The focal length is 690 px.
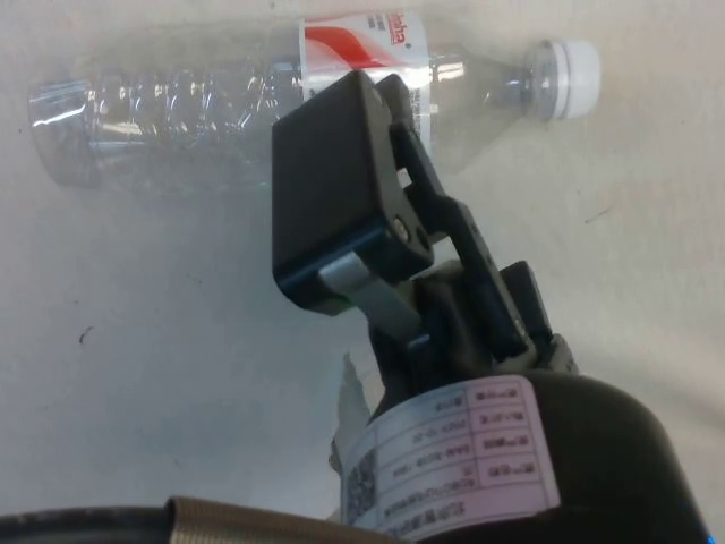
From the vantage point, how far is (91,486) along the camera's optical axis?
0.49 m

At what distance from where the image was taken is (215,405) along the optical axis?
17.66 inches

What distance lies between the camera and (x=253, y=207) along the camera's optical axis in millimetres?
360

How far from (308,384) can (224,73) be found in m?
0.23

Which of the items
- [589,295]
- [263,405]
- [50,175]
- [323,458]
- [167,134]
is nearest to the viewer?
[167,134]

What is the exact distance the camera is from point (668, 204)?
0.38m

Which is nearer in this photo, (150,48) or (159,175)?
(150,48)

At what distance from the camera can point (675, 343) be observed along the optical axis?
44.1 cm

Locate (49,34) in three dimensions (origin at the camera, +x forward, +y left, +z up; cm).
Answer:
(30.0, 13.6, 10.8)

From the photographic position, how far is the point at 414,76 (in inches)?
10.27

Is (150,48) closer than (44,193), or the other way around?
(150,48)

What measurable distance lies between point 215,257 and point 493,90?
0.581ft

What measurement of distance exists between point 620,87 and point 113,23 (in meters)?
0.23

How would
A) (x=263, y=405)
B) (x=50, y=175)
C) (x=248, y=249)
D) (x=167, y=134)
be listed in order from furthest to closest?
(x=263, y=405) → (x=248, y=249) → (x=50, y=175) → (x=167, y=134)

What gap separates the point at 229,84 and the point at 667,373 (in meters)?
0.34

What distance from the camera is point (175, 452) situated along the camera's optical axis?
47.5cm

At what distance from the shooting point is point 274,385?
1.449 feet

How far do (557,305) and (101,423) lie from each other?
0.985ft

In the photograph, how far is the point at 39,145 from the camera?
32.2cm

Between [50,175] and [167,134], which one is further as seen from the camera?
[50,175]

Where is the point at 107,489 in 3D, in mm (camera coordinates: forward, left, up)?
(494, 183, -145)

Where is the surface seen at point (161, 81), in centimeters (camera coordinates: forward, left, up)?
(26.2, 7.7, 7.7)

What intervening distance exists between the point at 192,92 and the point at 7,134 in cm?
12.1
